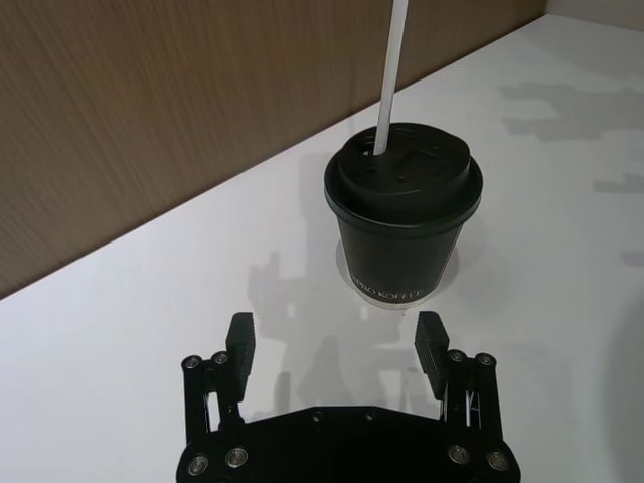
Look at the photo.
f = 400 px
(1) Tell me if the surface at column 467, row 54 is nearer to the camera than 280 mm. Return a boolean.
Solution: false
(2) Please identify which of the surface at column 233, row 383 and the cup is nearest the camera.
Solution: surface at column 233, row 383
